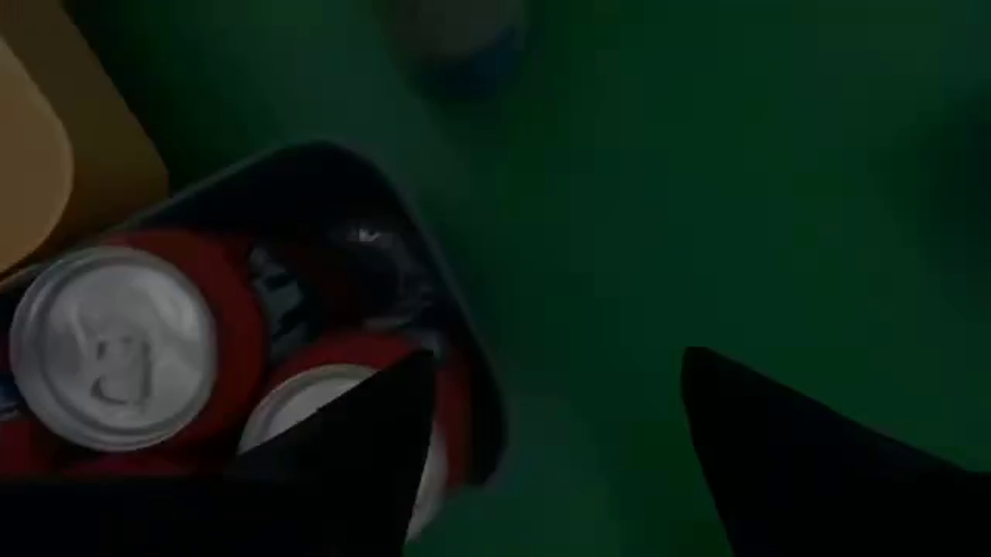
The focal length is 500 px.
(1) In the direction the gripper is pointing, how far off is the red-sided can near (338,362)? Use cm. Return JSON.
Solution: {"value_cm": 3.0}
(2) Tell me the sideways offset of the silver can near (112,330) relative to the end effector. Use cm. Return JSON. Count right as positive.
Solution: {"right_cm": -11.7}
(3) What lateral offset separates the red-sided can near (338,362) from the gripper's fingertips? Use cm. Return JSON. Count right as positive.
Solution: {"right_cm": -5.6}
